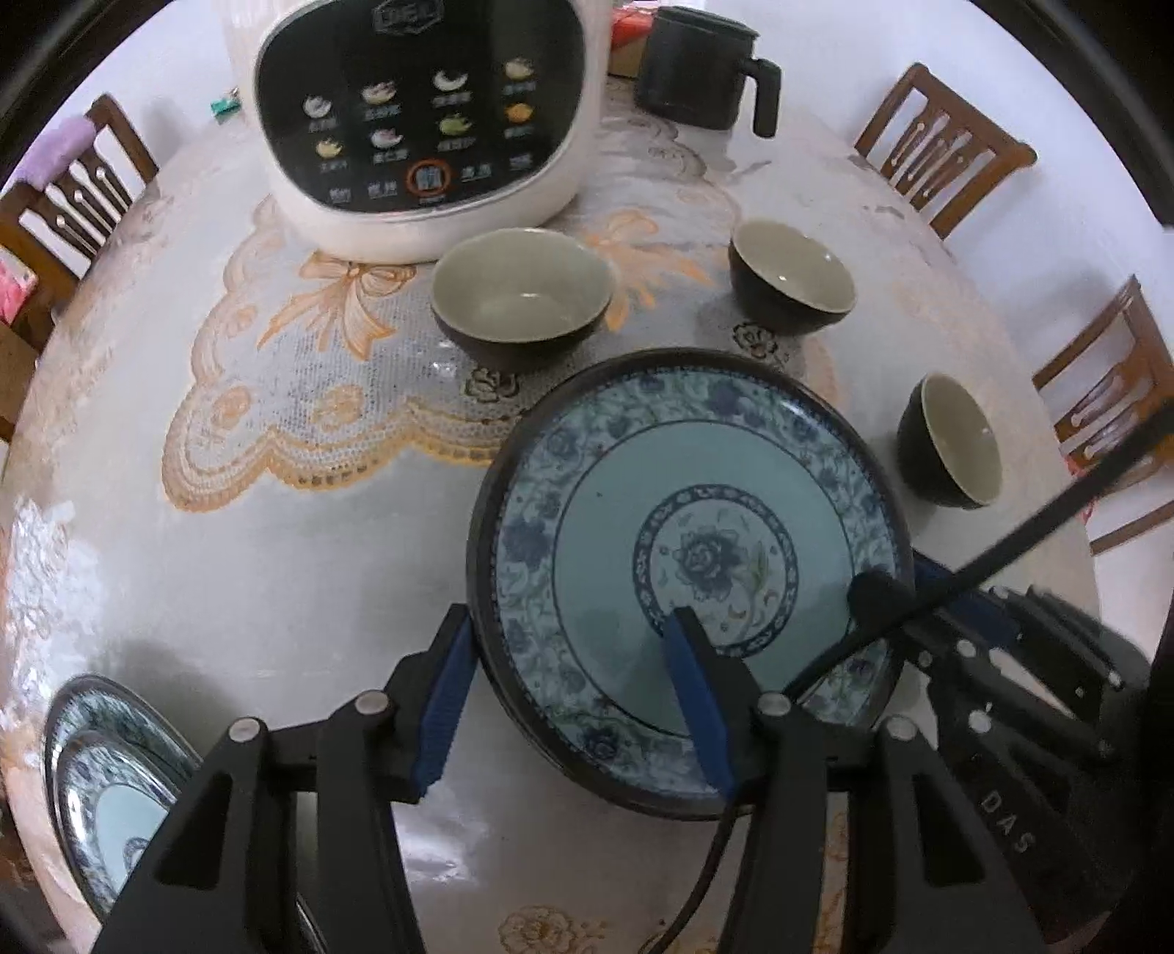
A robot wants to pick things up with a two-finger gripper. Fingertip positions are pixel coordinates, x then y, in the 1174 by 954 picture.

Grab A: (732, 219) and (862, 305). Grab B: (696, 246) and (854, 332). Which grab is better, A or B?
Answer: B

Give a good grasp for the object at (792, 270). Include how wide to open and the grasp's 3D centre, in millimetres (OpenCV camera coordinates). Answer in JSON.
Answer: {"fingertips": [[699, 254], [849, 352]], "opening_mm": 81, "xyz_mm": [92, -89, 169]}

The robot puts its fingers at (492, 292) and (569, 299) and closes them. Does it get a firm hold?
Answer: No

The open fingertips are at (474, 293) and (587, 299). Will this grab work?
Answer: No

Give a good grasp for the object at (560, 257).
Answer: [[412, 334], [631, 325]]

